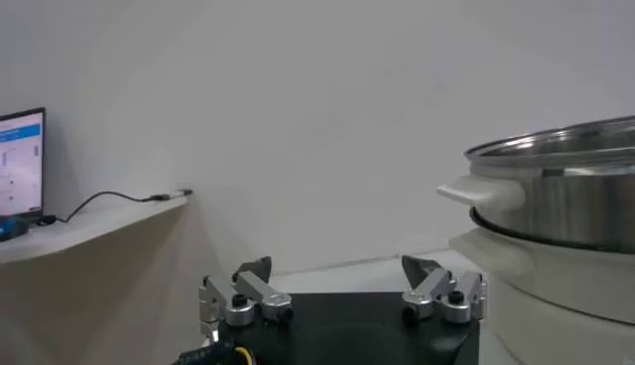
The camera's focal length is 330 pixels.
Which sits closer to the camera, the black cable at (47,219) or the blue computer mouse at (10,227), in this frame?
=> the blue computer mouse
